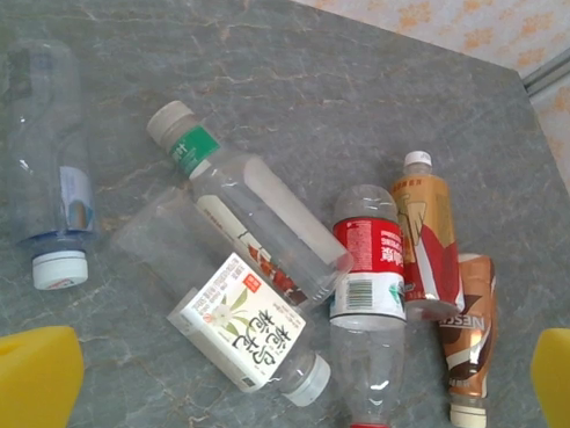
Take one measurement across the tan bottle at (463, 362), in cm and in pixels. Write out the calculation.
Actual size ≈ 16.3 cm
Endpoints: (456, 424), (477, 255)
Size in pixels = √((477 − 456)² + (424 − 255)²) = 170 px
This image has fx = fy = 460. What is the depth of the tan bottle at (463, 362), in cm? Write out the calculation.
Depth = focal length × actual size ÷ size in pixels = 460 × 16.3 ÷ 170 = 44.1 cm
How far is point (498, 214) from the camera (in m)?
0.62
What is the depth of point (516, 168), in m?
0.70
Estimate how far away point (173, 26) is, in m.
0.47
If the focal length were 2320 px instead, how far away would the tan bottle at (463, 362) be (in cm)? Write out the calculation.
Depth = focal length × actual size ÷ size in pixels = 2320 × 16.3 ÷ 170 = 222.4 cm
